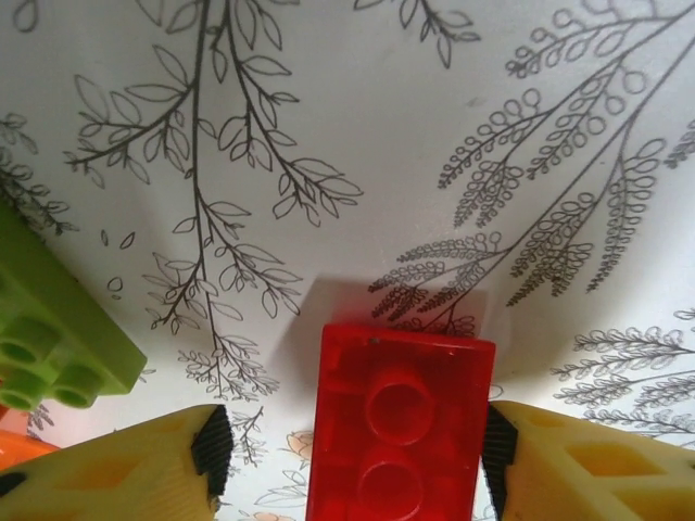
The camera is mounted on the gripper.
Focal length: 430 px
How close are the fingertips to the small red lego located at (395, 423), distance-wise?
0.7 in.
